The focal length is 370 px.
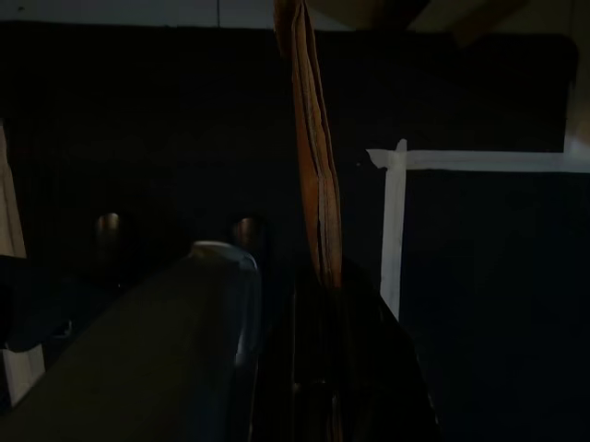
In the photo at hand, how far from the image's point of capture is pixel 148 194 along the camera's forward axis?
2.026 feet

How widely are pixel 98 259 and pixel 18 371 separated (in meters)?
0.26

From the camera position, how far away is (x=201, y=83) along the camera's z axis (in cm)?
59.9

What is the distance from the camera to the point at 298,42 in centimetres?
7.7

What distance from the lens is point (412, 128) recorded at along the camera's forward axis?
0.62 meters

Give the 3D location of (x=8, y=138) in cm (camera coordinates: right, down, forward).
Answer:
(-46.2, -12.6, 59.9)

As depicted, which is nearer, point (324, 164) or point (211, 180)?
point (324, 164)

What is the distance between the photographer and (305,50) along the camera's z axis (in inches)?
3.11

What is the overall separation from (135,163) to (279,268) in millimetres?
295

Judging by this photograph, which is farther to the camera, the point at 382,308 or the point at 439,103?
the point at 439,103

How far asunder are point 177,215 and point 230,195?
0.311 feet

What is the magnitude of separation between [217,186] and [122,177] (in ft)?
0.51

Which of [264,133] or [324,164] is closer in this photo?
[324,164]

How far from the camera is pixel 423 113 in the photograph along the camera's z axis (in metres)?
0.62

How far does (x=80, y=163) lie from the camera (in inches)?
23.89

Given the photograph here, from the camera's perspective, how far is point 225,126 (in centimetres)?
60.7

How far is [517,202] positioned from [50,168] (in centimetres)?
78.9

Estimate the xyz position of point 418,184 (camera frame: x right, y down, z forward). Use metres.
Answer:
(0.212, -0.054, 0.634)

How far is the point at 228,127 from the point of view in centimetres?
60.7

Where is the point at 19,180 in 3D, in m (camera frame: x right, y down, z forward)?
(-0.452, -0.060, 0.609)

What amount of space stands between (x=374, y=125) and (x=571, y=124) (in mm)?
339
